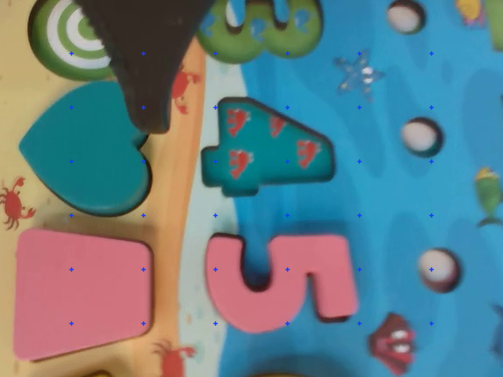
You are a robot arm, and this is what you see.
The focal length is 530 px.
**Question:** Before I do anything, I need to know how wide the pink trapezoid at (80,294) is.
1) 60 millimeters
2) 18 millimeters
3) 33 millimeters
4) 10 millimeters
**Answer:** 3

